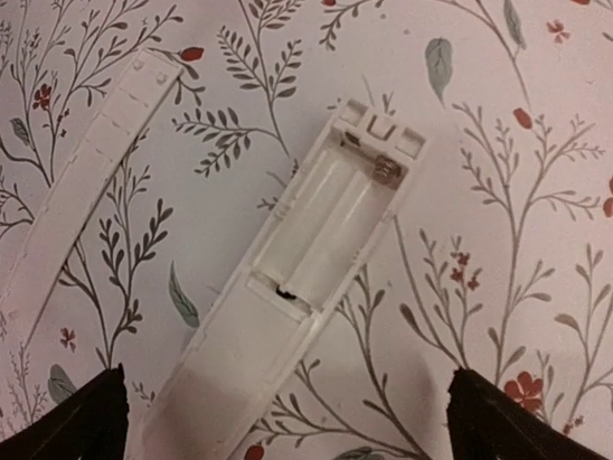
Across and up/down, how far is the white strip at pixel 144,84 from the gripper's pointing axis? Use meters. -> left: 0.061, up: 0.068
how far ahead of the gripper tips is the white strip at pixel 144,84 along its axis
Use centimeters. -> 9.3
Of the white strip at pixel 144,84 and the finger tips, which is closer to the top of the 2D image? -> the white strip at pixel 144,84
